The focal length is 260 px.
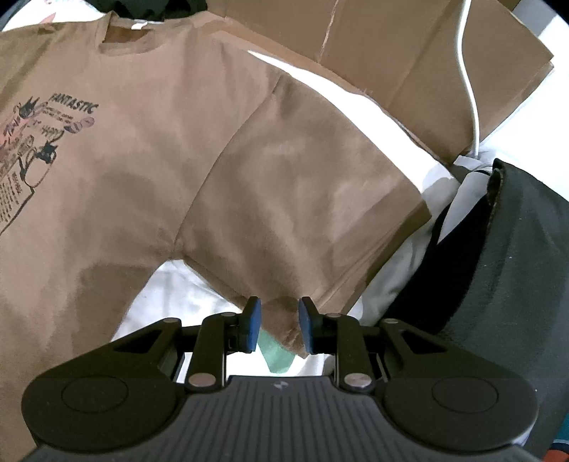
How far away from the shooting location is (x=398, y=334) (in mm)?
75

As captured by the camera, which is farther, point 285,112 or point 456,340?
point 285,112

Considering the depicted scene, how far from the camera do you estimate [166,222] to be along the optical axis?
0.626 ft

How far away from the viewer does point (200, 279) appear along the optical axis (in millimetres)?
189

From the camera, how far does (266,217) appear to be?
8.13 inches

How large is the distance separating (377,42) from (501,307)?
0.30 meters

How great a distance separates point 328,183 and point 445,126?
0.18 metres

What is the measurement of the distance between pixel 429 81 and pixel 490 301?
250 millimetres

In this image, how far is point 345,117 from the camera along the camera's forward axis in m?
0.24

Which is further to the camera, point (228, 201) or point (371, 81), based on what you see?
point (371, 81)

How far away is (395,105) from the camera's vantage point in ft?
0.94

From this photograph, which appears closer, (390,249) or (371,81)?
(390,249)

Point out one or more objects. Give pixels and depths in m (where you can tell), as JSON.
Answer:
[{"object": "dark cushion", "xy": [516, 248]}, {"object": "brown T-shirt", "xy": [149, 149], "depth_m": 0.207}, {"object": "white cable", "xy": [467, 82]}, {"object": "white patterned sheet", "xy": [184, 284], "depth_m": 0.186}]

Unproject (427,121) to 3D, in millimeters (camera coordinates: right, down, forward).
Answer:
(178, -149, 270)

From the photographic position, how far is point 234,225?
200 mm

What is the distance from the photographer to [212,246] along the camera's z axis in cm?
19.3

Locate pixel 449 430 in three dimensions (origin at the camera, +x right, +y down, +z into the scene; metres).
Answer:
(0.032, 0.037, 0.034)

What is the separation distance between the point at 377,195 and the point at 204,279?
0.17 meters
